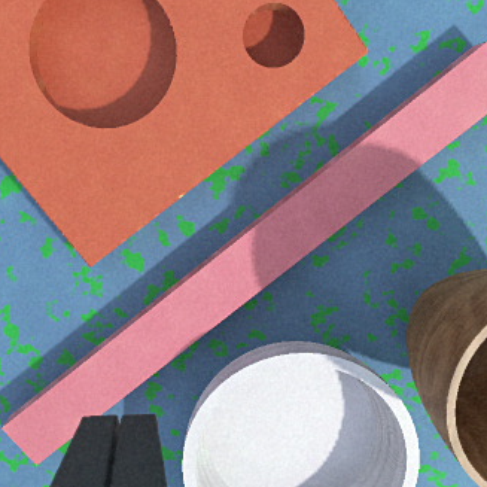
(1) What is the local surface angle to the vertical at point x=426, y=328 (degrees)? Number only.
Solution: 8
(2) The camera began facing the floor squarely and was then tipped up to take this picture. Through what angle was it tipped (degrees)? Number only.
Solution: 10
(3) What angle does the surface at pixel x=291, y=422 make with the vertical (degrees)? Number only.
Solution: 90
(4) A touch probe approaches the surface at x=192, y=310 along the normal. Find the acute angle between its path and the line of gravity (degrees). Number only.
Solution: 0
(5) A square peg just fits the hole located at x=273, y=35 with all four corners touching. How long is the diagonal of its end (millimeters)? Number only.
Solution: 17
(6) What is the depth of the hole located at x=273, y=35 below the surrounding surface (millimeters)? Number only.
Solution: 11
